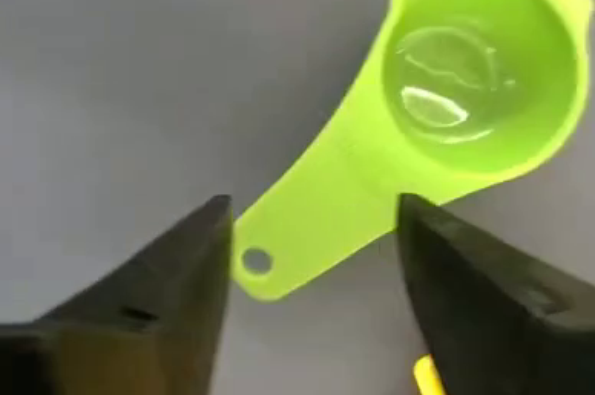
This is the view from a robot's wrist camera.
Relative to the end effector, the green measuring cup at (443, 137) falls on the right.
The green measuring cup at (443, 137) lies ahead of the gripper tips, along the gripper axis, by 7 cm.
